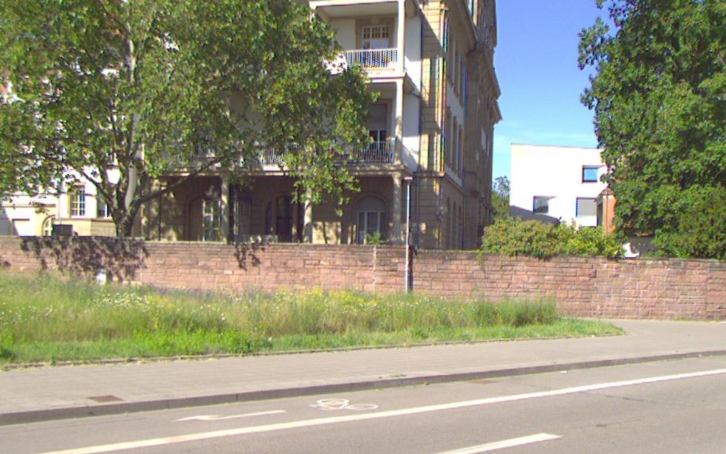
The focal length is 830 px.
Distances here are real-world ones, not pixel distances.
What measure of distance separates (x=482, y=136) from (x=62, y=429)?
5164 cm

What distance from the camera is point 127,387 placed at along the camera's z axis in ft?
33.3

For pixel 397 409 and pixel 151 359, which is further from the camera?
pixel 151 359

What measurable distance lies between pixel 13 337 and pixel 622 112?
3410 centimetres

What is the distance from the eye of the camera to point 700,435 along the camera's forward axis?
8439 millimetres

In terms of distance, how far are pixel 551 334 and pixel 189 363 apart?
10368 mm

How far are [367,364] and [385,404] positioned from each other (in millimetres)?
3058

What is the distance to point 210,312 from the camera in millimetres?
15673

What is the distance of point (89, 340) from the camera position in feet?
44.3

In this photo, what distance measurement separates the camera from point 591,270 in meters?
30.7

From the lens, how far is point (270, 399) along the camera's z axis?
10409 mm

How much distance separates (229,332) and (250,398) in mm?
3847

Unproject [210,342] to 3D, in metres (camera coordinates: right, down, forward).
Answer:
(-2.60, 1.88, 13.90)

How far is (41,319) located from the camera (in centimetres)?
1406

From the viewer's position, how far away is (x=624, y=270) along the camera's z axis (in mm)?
31082

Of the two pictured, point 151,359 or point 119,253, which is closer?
point 151,359

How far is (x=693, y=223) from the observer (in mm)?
33647

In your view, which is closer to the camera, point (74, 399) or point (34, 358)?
point (74, 399)

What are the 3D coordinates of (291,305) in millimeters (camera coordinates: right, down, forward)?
(-1570, 1649, 18001)

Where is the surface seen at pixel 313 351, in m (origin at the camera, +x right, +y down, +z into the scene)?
(-0.89, 2.15, 14.81)

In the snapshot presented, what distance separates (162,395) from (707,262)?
1080 inches

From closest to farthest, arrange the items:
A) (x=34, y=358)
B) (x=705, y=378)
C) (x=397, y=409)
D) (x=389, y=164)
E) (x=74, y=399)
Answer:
1. (x=74, y=399)
2. (x=397, y=409)
3. (x=34, y=358)
4. (x=705, y=378)
5. (x=389, y=164)

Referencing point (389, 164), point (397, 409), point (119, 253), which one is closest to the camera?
point (397, 409)
